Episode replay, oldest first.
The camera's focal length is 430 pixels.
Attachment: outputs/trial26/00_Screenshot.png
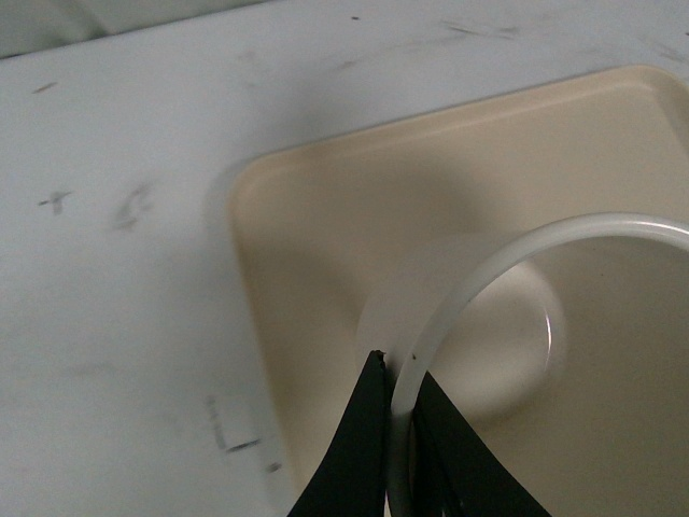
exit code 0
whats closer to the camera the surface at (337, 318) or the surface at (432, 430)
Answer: the surface at (432, 430)
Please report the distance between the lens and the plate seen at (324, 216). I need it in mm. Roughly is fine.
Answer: 253 mm
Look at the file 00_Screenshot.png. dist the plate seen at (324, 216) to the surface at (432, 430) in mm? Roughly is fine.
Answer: 190 mm
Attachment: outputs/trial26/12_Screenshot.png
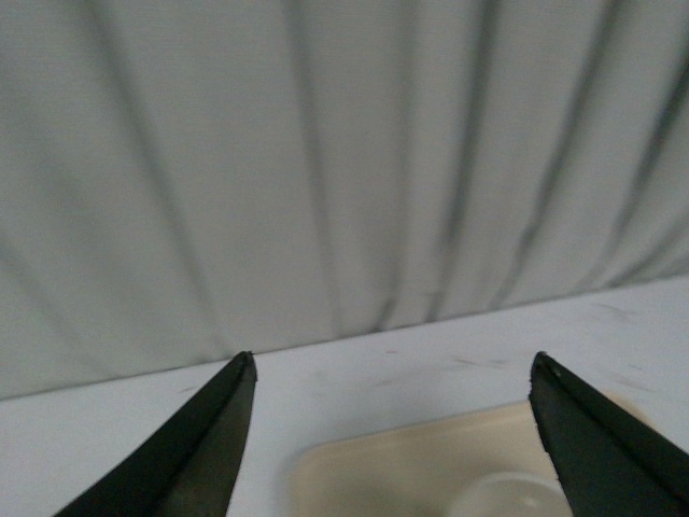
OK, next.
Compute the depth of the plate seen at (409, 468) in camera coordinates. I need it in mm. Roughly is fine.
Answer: 345 mm
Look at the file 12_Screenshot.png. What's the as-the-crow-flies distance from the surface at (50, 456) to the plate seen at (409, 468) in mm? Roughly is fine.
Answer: 314 mm
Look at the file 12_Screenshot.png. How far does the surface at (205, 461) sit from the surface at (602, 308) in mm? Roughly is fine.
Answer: 513 mm
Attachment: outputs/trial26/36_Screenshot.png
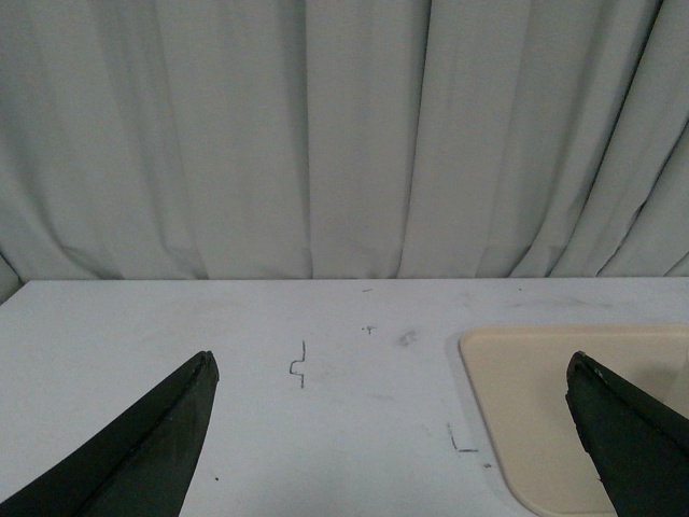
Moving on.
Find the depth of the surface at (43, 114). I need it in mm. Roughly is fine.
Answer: 451 mm
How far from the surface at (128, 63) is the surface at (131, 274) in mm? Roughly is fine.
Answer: 280 mm
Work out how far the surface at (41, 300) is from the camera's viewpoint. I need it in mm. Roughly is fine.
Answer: 562 mm
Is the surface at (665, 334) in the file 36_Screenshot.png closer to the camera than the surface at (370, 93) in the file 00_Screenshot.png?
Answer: nope
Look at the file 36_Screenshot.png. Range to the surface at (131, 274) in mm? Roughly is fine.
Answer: 588 mm
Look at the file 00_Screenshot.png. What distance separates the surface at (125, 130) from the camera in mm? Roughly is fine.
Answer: 268 mm
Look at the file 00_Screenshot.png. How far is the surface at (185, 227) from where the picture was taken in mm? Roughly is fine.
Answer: 249 mm
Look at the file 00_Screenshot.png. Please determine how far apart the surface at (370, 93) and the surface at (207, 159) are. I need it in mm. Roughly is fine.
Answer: 113 mm
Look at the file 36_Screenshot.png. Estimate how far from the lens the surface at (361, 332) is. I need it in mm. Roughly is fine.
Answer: 506 mm
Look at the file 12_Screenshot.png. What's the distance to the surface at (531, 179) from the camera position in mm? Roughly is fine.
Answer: 340 mm
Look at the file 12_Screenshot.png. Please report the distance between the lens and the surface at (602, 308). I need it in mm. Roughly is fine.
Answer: 479 mm
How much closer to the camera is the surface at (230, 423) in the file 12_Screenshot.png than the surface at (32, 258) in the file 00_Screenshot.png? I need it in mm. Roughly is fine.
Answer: 158 mm
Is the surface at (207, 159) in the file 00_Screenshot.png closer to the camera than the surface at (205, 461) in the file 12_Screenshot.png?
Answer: nope
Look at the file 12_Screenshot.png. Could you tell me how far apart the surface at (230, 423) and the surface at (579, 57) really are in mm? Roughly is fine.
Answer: 311 mm
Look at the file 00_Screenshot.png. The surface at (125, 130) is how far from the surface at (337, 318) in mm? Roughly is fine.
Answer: 179 mm
